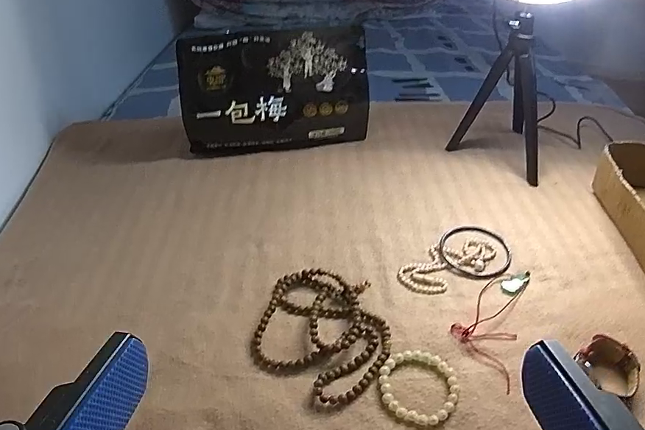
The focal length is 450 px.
### Would a gripper entering from the right border of the photo reach the brown leather watch sooner than one entering from the left border?
yes

### If this camera image were flipped horizontally twice, which side of the green pendant would the brown leather watch be on: right or left?
right

### Say the green pendant is blown rightward. Does it drift toward the edge or the middle of the image?
the edge

